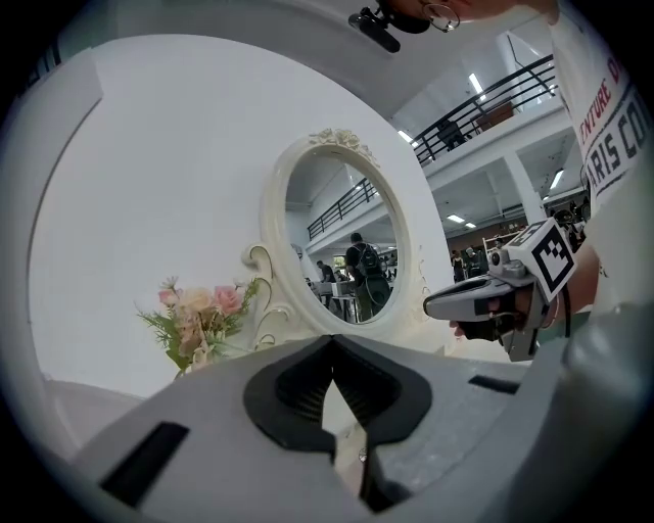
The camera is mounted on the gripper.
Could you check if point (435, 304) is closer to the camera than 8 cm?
No

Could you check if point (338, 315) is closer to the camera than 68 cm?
Yes

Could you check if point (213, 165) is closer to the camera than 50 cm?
Yes

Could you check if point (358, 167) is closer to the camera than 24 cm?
No

